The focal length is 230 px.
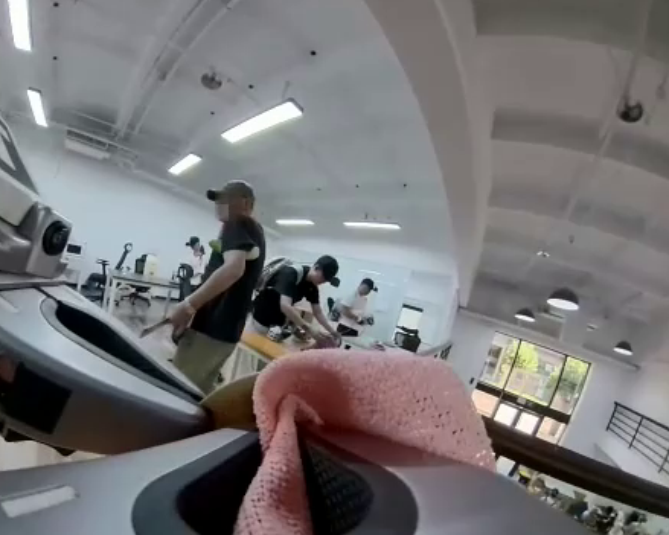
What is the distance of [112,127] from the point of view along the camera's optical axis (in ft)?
10.485

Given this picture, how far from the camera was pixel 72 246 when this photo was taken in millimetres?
2773

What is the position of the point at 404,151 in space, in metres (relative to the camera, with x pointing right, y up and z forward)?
(1.260, 2.014, 4.003)

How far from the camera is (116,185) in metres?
3.884

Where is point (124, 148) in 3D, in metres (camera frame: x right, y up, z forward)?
(-4.338, 2.884, 3.595)

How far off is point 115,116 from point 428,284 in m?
7.950

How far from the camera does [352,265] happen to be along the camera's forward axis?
255.25 inches

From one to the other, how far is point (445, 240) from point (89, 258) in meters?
8.531

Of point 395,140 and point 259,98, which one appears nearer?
point 259,98

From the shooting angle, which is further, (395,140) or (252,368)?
(395,140)

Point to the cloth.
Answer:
(361, 403)

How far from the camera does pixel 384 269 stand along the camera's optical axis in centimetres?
621.5

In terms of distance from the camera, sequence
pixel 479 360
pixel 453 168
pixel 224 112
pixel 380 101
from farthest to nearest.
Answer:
pixel 479 360 → pixel 224 112 → pixel 380 101 → pixel 453 168

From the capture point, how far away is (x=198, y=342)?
3.558 ft

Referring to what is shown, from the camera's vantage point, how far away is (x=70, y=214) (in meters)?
3.089

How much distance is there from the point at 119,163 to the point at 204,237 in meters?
2.878

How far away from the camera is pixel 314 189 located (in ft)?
20.258

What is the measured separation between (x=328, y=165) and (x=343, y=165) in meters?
0.331
